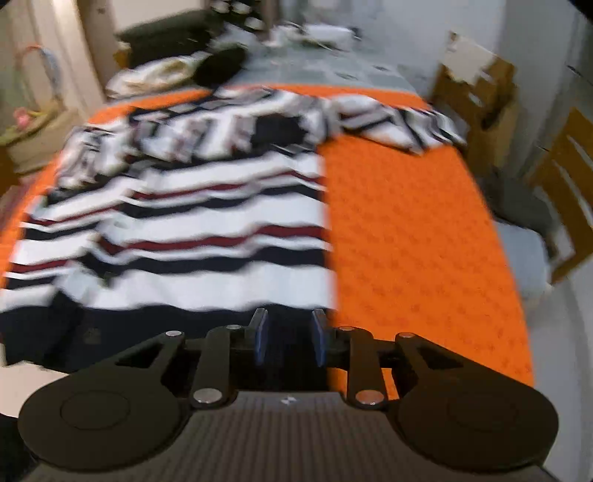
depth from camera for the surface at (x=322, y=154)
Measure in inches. 13.6 in.
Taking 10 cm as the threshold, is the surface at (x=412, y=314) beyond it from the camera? Yes.
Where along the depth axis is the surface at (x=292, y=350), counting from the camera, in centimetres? 19.2 cm.
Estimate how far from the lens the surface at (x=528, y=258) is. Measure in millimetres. 498 mm.
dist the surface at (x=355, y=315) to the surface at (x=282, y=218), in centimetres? 11.1 cm.
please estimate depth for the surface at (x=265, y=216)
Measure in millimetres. 263 mm.
